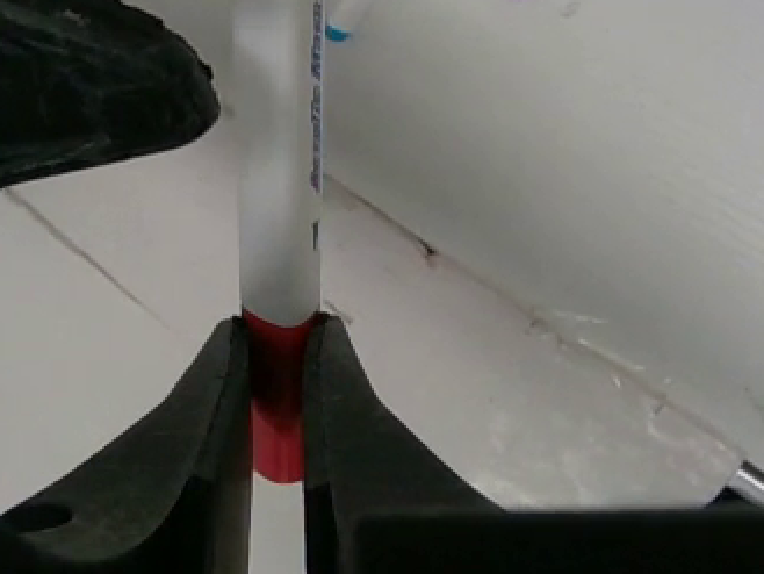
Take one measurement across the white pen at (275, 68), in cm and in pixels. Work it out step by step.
Actual size ≈ 1.2 cm
Opposite edges: (231, 68), (321, 68)
Size in pixels = 321 - 231 = 90 px
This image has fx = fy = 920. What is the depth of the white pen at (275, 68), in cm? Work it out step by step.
Distance = focal length * actual size / size in pixels = 920 * 1.2 / 90 = 12.3 cm
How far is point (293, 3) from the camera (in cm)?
12.0
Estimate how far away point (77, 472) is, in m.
0.086
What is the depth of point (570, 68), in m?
0.341
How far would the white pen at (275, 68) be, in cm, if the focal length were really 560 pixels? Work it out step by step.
Distance = focal length * actual size / size in pixels = 560 * 1.2 / 90 = 7.5 cm
